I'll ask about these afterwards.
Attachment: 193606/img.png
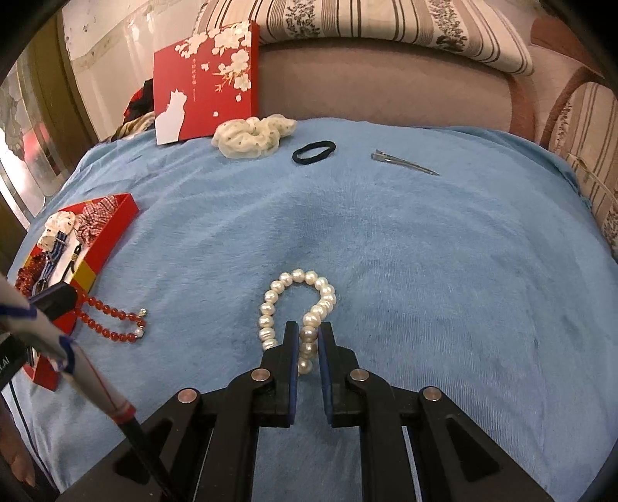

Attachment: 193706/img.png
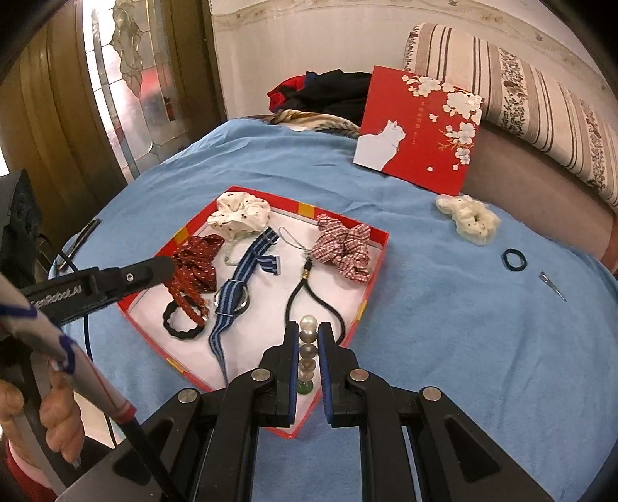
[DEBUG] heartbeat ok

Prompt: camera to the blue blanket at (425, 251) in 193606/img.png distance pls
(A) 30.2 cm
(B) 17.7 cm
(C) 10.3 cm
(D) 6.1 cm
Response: B

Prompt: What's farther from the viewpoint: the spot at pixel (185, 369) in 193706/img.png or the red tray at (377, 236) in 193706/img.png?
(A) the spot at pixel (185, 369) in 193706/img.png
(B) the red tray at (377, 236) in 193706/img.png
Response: B

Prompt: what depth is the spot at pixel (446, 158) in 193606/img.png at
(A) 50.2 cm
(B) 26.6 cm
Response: B

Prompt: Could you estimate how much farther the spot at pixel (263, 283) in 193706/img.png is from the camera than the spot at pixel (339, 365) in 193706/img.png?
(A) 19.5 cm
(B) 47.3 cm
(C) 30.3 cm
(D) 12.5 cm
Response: A

